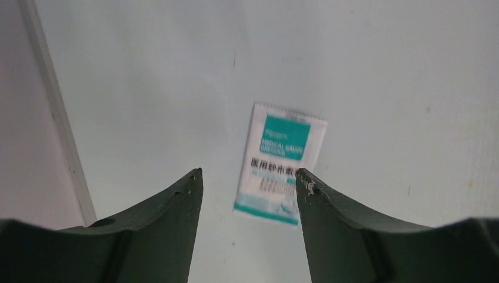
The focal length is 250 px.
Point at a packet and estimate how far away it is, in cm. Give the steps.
Position in the image: (286, 132)
Endpoints: (266, 218), (291, 110)
Apparent span = sqrt((291 - 266)^2 + (218 - 110)^2) = 111 px
True span ≈ 10.0 cm
Distance = focal length * true span / apparent span = 250 * 10.0 / 111 = 22.5 cm
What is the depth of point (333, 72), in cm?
19.0
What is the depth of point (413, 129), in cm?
19.2
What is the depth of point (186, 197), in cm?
10.9
